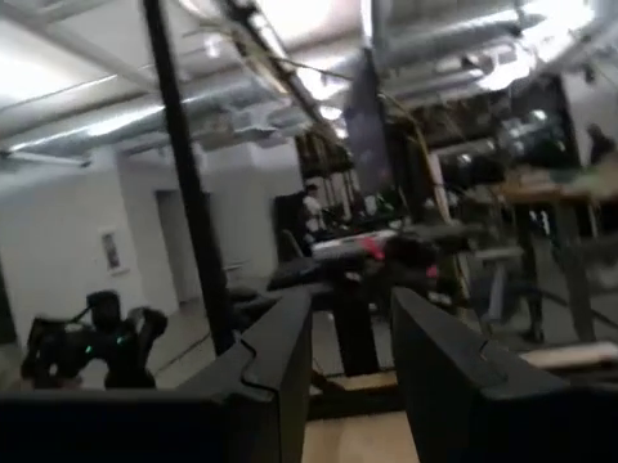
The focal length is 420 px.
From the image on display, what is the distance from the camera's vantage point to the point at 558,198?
2.087 meters

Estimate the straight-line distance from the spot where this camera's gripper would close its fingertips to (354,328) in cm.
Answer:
111.9

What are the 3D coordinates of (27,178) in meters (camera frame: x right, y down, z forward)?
(-3.356, -0.636, 4.930)

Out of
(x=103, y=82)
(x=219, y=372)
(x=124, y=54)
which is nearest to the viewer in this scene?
(x=219, y=372)

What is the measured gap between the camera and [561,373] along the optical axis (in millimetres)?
755

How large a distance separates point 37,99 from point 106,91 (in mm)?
669

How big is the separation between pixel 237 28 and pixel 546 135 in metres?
3.858

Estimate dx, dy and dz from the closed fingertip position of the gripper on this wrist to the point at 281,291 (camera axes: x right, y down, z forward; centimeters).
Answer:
(-8.9, 15.1, 108.1)

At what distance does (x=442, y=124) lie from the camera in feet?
17.066

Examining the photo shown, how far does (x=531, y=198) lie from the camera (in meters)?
2.280

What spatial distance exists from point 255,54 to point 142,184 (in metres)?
3.304

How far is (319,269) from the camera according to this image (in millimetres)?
1168

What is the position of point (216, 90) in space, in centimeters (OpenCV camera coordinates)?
(-100.1, -152.8, 454.0)

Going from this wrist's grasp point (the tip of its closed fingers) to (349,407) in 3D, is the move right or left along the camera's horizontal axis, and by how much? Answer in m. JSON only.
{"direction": "right", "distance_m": 0.067}

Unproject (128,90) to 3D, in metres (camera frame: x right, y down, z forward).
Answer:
(-1.964, -1.528, 4.515)

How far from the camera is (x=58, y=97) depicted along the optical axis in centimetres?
430.8

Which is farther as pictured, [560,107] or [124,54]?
[560,107]

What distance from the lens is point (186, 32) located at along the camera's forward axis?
3.744 metres

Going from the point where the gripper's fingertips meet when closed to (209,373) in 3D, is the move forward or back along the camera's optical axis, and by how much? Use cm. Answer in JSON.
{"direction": "back", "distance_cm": 4.6}

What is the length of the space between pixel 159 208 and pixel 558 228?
5.026 m

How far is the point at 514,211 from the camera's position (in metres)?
2.616

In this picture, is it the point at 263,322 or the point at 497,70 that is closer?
the point at 263,322

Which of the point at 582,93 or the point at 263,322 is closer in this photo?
the point at 263,322

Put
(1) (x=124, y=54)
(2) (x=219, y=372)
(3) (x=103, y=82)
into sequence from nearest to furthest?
1. (2) (x=219, y=372)
2. (1) (x=124, y=54)
3. (3) (x=103, y=82)

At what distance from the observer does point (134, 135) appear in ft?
16.696

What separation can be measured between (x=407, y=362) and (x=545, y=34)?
5.457m

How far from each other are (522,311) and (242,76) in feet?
11.741
